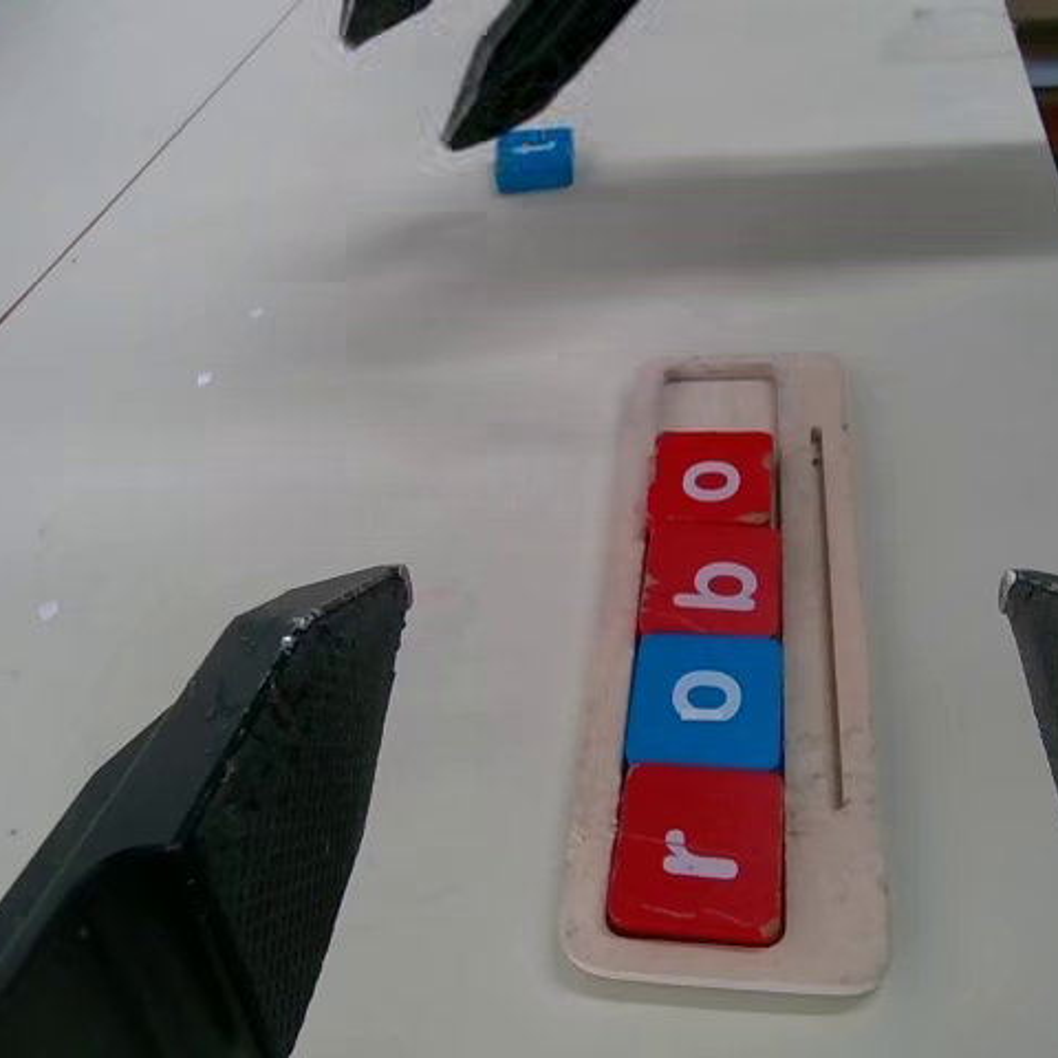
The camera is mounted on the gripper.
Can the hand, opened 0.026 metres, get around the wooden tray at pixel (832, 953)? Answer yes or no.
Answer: No
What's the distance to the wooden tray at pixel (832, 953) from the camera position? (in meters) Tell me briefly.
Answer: About 0.146 metres from the camera.
